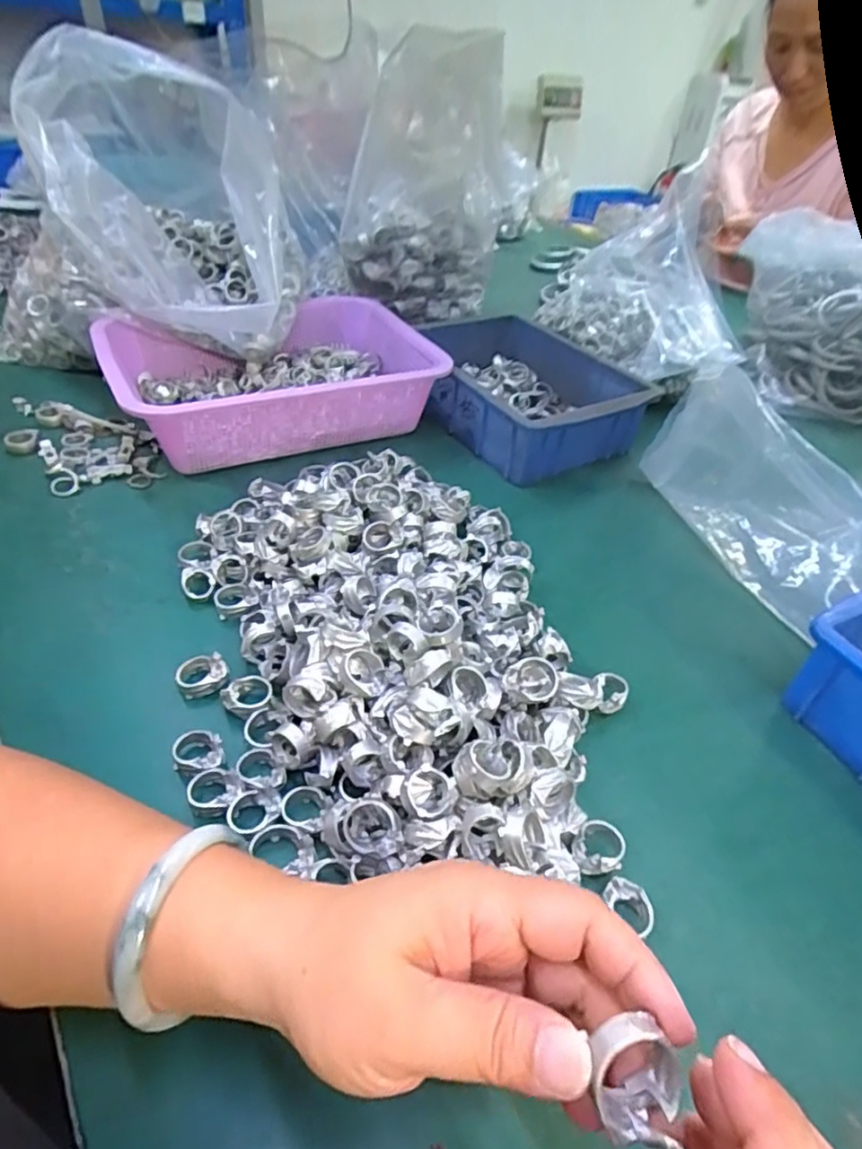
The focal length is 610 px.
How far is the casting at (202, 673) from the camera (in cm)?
37.5
